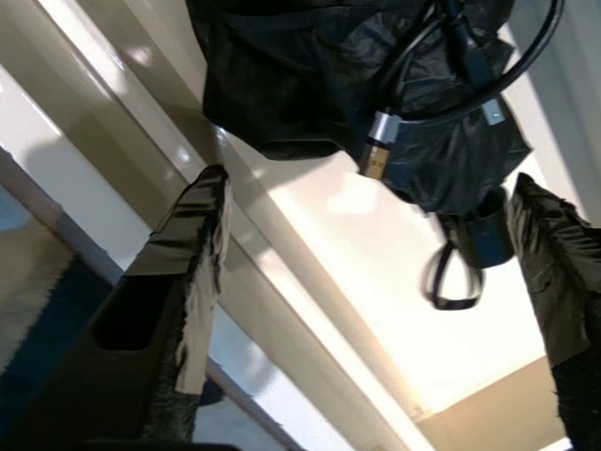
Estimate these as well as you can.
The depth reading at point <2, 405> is 28.7 in.
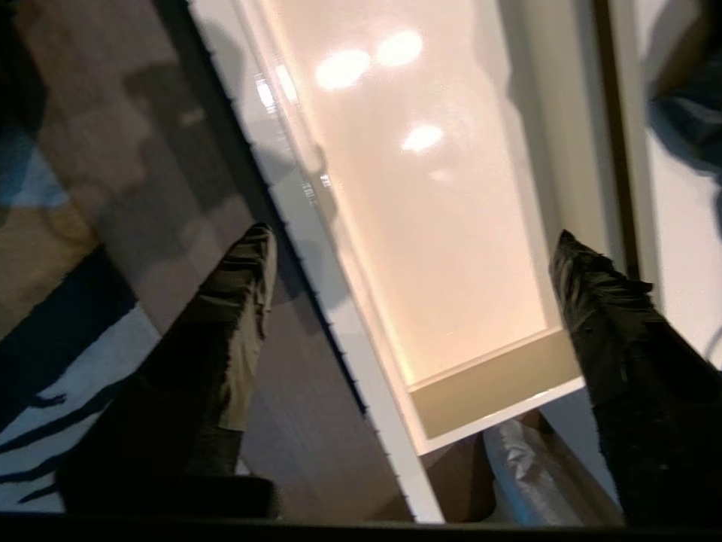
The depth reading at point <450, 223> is 15.9 in.
